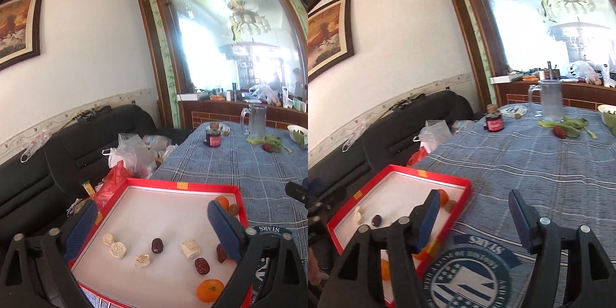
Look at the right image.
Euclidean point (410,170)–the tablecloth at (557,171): 33 cm.
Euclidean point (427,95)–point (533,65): 108 cm.
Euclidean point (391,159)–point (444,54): 124 cm.
